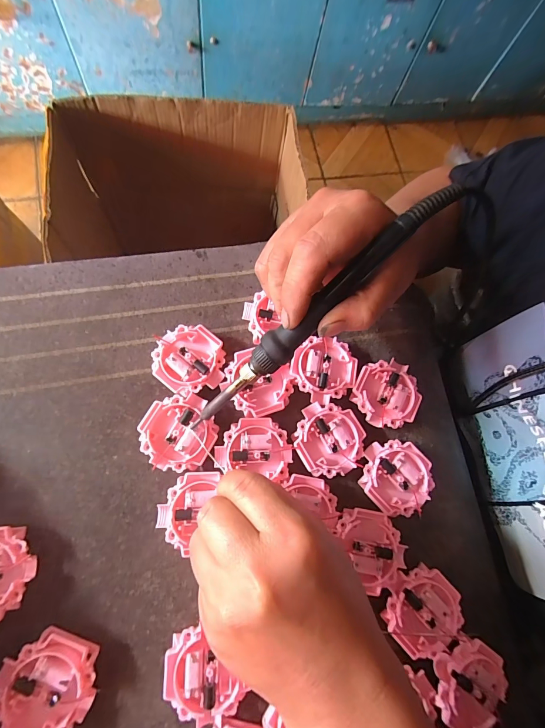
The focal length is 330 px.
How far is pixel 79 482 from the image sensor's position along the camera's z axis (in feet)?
0.767

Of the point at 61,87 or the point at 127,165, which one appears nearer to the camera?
the point at 127,165

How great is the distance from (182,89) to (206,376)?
1.161 meters

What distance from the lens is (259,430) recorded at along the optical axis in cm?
24.5

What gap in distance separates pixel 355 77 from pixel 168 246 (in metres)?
0.888

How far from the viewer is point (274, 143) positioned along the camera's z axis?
63.8 centimetres

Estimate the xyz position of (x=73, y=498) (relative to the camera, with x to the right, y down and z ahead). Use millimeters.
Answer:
(-138, 94, 230)

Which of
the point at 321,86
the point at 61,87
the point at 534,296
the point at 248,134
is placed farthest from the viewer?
the point at 321,86

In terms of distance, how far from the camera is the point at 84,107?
53.1 centimetres

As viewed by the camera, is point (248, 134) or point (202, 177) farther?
point (202, 177)

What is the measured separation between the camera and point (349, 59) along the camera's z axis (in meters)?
1.052

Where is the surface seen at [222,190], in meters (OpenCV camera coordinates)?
(-0.111, -0.383, 0.735)

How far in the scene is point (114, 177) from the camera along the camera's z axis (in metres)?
0.662

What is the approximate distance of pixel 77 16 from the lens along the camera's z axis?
31.37 inches

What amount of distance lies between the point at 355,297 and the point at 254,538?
0.446 feet

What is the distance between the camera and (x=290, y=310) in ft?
0.599

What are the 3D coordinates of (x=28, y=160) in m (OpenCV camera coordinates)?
(-0.783, -0.653, 1.064)

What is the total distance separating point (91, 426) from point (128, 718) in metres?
0.184

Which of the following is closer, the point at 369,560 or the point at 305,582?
the point at 305,582

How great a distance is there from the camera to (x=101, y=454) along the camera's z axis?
24.0cm

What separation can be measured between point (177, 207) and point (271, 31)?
0.617m

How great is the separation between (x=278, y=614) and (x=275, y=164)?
29.48 inches

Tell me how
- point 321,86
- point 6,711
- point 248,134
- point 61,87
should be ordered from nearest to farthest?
point 6,711
point 248,134
point 61,87
point 321,86
